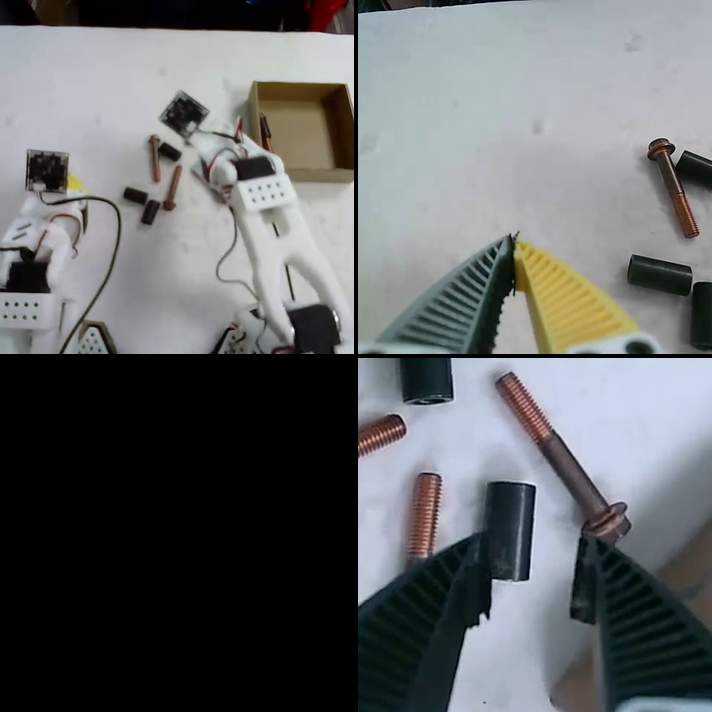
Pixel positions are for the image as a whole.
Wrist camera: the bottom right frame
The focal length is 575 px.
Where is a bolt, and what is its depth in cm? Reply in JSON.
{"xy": [561, 457], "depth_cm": 21.4}
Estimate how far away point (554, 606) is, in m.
0.22
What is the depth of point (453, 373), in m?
0.21
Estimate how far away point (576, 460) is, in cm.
21.7
